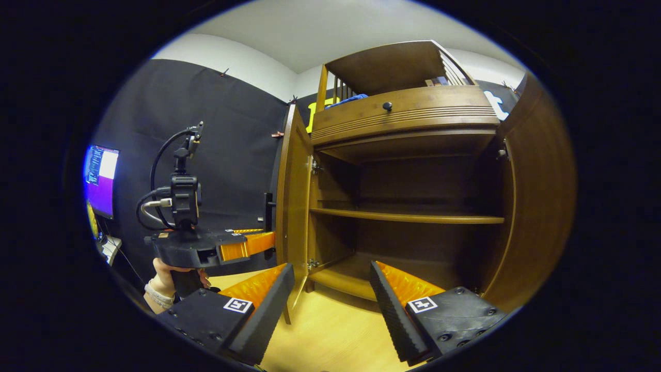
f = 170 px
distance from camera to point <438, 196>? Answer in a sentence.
Measured from the camera, point <438, 196> is 57.1 cm away.

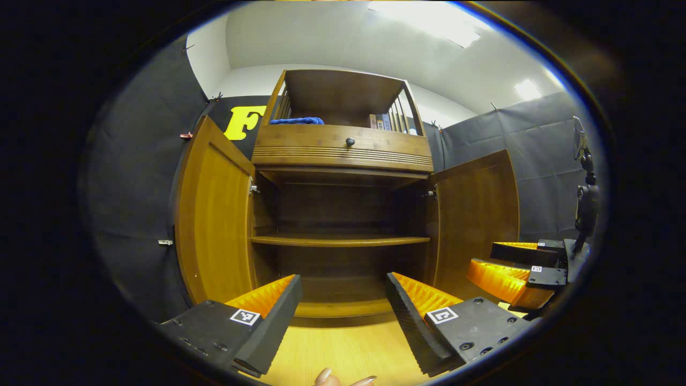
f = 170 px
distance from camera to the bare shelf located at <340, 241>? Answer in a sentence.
Measured from the camera, the bare shelf located at <340, 241> is 46.0 cm away.

